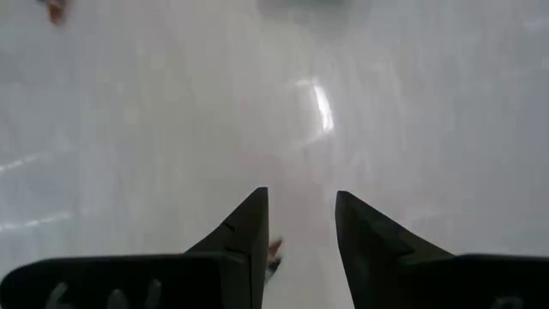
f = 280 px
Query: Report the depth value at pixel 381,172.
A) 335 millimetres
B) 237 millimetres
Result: B
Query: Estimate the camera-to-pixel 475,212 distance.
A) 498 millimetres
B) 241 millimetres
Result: B
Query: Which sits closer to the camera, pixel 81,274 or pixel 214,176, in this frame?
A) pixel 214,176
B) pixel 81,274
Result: B
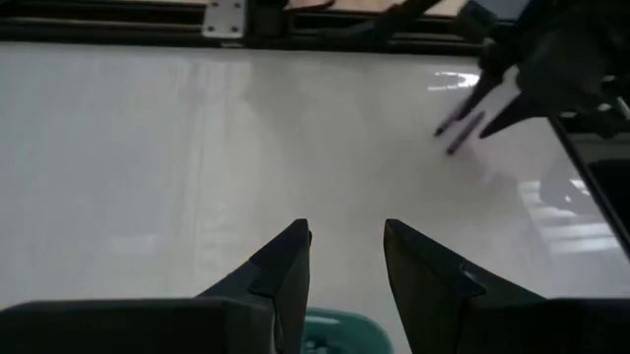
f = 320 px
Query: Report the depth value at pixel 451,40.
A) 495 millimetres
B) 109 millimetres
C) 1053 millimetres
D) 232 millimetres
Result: A
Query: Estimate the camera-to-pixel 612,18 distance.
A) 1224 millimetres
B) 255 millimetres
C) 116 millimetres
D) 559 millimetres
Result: B
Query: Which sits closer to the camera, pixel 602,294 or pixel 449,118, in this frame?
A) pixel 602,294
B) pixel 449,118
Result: A
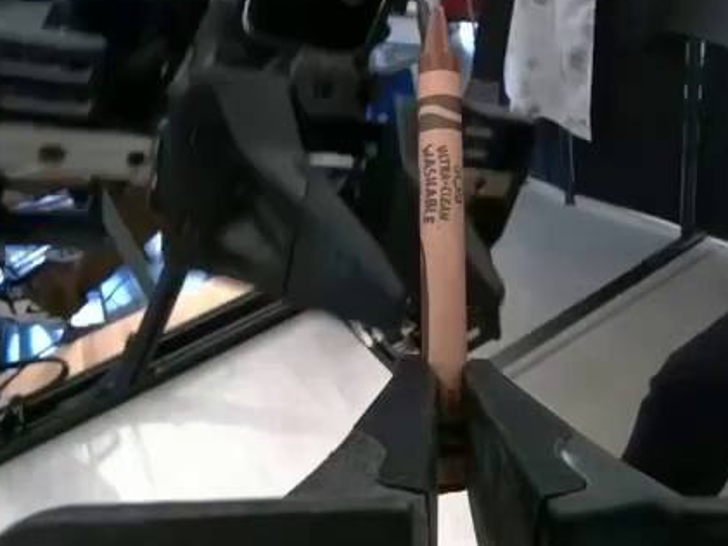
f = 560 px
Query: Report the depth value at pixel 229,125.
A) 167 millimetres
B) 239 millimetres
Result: A
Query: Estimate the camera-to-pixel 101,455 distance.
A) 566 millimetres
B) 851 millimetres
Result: A
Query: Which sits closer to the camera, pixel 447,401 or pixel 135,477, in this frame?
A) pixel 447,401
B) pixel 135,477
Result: A
